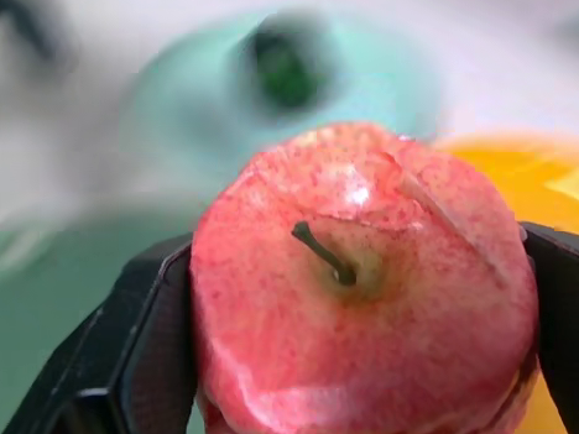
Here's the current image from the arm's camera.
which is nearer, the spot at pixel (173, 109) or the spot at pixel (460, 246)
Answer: The spot at pixel (460, 246).
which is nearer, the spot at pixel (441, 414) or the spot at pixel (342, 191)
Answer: The spot at pixel (441, 414).
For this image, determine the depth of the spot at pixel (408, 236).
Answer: Roughly 8.0 cm.
